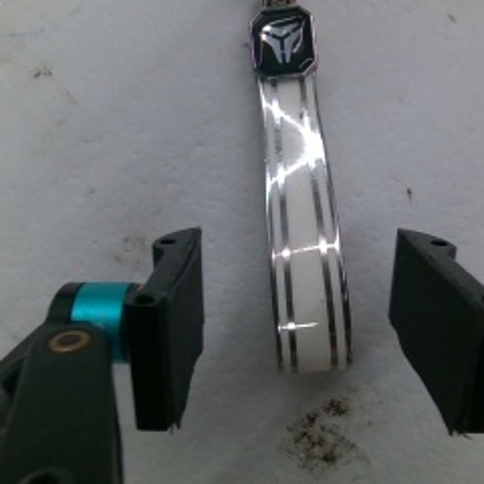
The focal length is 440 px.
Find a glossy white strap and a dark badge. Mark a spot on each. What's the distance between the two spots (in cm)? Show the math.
Glossy white strap: at (305, 232), depth ≈ 9.9 cm
Dark badge: at (283, 41), depth ≈ 10.7 cm
Difference across the image ≈ 4.7 cm
Depth difference = 10.7 - 9.9 = 0.8 cm
Total distance = √(difference across the image² + depth difference²) = √(4.7² + 0.8²) = 4.8 cm
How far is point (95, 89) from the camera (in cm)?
11.9
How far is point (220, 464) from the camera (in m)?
0.12
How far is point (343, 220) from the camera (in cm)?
11.7
